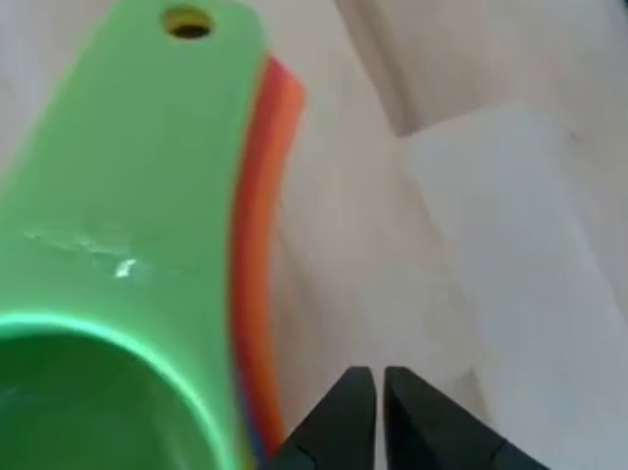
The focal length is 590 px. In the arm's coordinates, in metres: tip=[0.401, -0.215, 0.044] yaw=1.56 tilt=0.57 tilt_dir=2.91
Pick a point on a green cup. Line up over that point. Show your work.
Green cup: pixel (37, 396)
Where the gripper would land: (340, 403)
Gap right in the image ~ -0.063 m
Gap up in the image ~ -0.001 m
Image right, in the arm's axes = (cos(yaw), sin(yaw)) = (cos(1.56), sin(1.56)) = (0.011, 1.000)
Image up, in the arm's axes = (-sin(yaw), cos(yaw)) = (-1.000, 0.011)
Move = gap right * image right + gap up * image up = -0.063 * (0.011, 1.000) + (-0.001) * (-1.000, 0.011) = (0.000, -0.063) m
New position = tip + move = (0.401, -0.215) + (0.000, -0.063) = (0.401, -0.278) m
Distance to move = sqrt(0.000**2 + (-0.063)**2) = 0.063 m
Lined up to begin with (within 0.02 m)? 0.063 >= 0.02, so no
